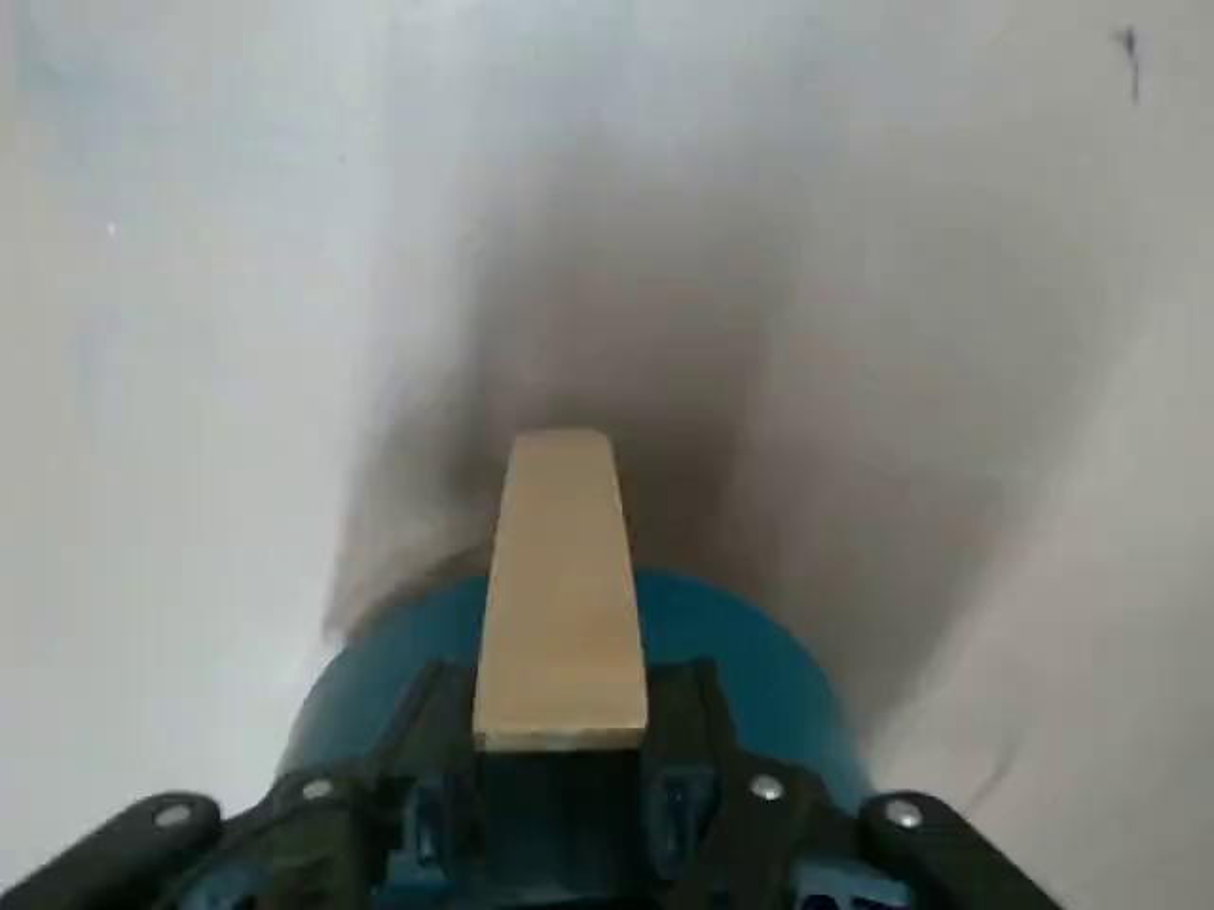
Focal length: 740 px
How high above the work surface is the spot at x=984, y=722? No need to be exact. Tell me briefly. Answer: Its height is 0cm.
